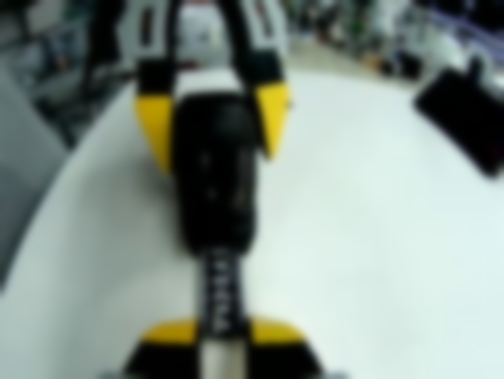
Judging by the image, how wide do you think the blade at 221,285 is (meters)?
0.022
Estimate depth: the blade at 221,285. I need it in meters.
0.129
